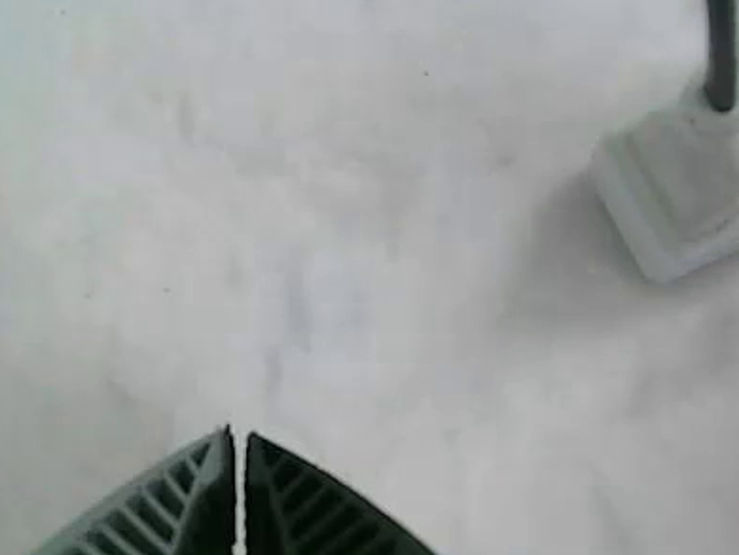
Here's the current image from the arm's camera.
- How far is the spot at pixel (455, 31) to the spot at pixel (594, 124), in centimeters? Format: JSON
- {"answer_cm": 4}
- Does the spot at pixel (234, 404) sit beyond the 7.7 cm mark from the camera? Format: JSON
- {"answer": true}
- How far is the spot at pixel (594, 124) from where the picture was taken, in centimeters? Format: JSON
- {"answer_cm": 18}
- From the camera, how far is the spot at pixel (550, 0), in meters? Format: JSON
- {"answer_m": 0.19}
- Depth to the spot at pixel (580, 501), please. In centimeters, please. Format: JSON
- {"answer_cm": 16}
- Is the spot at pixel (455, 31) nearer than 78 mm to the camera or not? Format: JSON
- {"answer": false}
